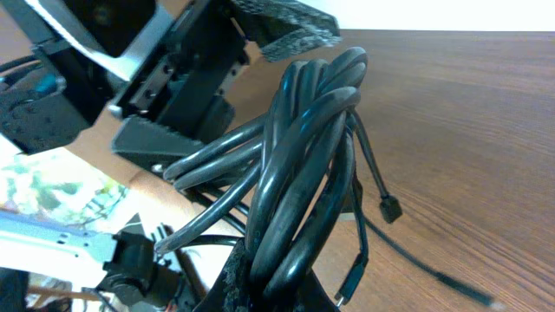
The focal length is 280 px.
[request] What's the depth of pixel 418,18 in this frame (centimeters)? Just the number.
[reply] 64.3
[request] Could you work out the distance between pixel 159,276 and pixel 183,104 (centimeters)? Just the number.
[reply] 38.4
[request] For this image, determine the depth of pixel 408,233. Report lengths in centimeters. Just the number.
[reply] 38.8
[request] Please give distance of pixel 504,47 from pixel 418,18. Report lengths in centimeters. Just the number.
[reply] 20.0
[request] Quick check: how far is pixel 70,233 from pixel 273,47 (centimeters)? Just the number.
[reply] 39.1
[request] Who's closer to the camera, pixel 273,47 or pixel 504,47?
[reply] pixel 273,47
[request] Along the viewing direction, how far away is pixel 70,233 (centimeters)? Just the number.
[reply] 39.0
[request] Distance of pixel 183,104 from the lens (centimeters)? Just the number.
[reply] 18.4
